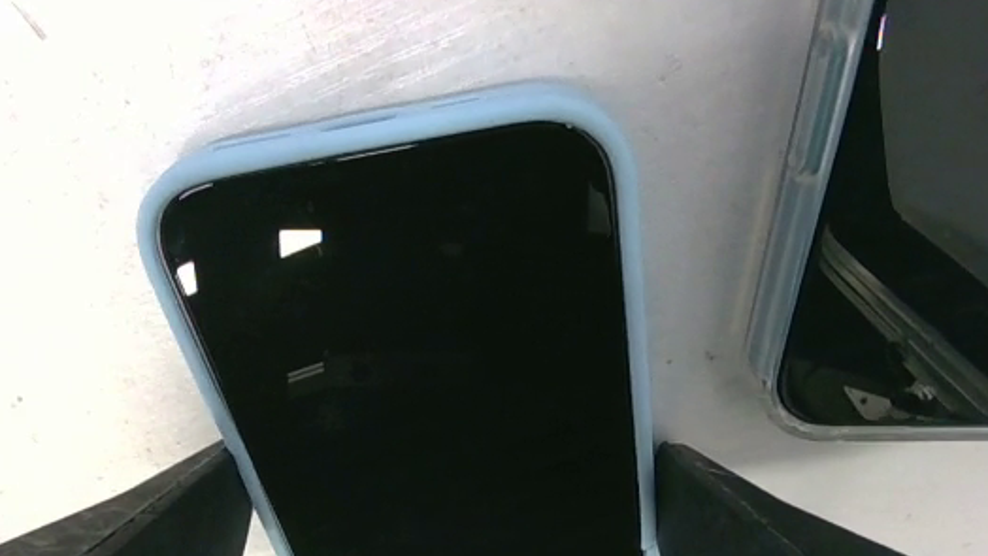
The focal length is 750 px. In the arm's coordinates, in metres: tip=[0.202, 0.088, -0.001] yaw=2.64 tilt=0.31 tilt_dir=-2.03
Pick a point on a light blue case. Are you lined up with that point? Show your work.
Light blue case: pixel (515, 104)
Where the gripper would land: (452, 454)
Offset right in the picture ≈ 0.009 m
Offset up in the picture ≈ 0.070 m
Picture right, in the arm's axes = (cos(yaw), sin(yaw)) = (cos(2.64), sin(2.64)) = (-0.877, 0.481)
Picture up, in the arm's axes = (-sin(yaw), cos(yaw)) = (-0.481, -0.877)
Move = offset right × picture right + offset up × picture up = 0.009 × (-0.877, 0.481) + 0.070 × (-0.481, -0.877) = (-0.042, -0.057) m
Goal = tip + move = (0.202, 0.088) + (-0.042, -0.057) = (0.160, 0.031) m
Distance to move = √((-0.042)² + (-0.057)²) = 0.071 m
Lined up (within 0.02 m)? 0.071 ≥ 0.02, so no
